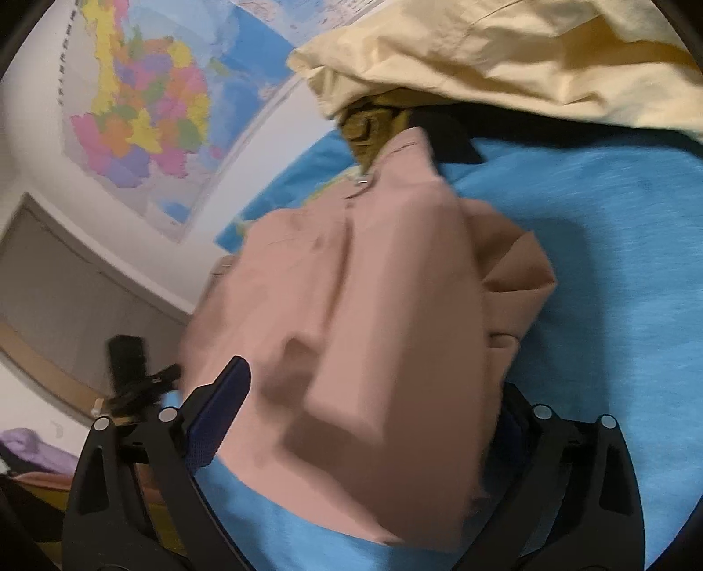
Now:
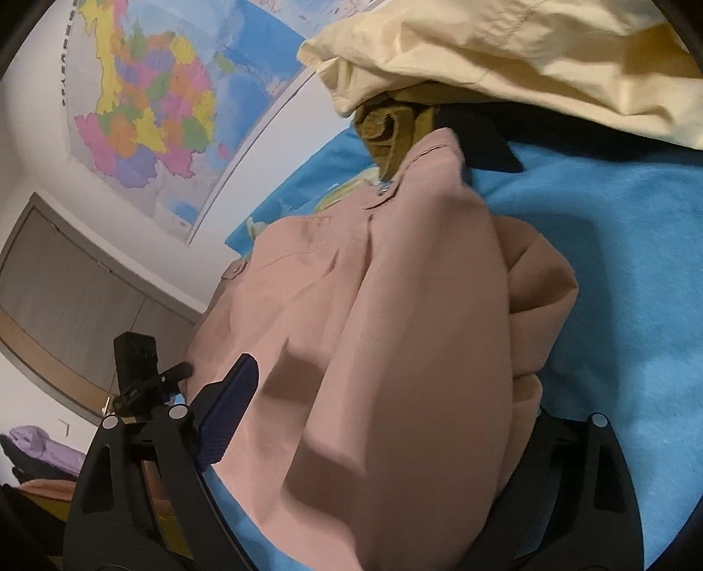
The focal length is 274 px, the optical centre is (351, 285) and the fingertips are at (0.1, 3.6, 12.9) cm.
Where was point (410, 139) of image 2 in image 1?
[386, 137]
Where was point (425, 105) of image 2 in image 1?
[399, 108]
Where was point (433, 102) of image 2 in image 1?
[406, 105]
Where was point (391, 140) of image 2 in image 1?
[370, 140]
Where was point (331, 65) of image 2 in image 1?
[318, 73]
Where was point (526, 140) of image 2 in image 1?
[487, 135]
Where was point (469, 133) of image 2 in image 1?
[437, 131]
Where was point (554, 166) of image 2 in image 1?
[512, 156]
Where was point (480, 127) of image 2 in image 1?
[447, 125]
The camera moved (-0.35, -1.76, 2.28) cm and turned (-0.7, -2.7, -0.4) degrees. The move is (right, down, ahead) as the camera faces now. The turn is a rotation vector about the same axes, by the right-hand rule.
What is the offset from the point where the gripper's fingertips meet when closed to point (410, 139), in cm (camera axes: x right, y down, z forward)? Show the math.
Match in image 1: (386, 137)
Lens distortion: too large to triangulate
Depth by eye ≈ 19.3 cm
Right of the camera ≈ 4.7 cm
Down from the camera ≈ -11.8 cm
From the fingertips = (right, down, depth) - fingertips = (4.7, -11.8, 19.3) - (0.1, 3.6, 12.9) = (4.6, -15.4, 6.4) cm
Is that point where the fingertips would close? no
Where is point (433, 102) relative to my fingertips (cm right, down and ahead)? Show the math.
Match in image 1: (406, 105)
Lens distortion: too large to triangulate
Depth by eye ≈ 16.0 cm
Right of the camera ≈ 6.0 cm
Down from the camera ≈ -13.3 cm
From the fingertips = (right, down, depth) - fingertips = (6.0, -13.3, 16.0) - (0.1, 3.6, 12.9) = (5.9, -16.9, 3.1) cm
Is that point where the fingertips would close? no
